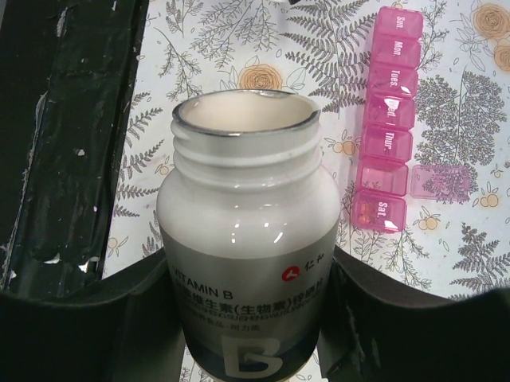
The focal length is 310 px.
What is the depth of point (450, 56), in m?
0.293
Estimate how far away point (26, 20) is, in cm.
29.1
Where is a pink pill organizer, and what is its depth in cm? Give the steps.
Location: (379, 207)
Opposite edges: (364, 117), (413, 122)
Apparent size = √((413 − 364)² + (122 − 117)²) = 49 px
True size ≈ 4.0 cm
Distance from the camera = focal length × true size ÷ apparent size = 310 × 4.0 ÷ 49 = 25.3 cm
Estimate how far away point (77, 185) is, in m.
0.266
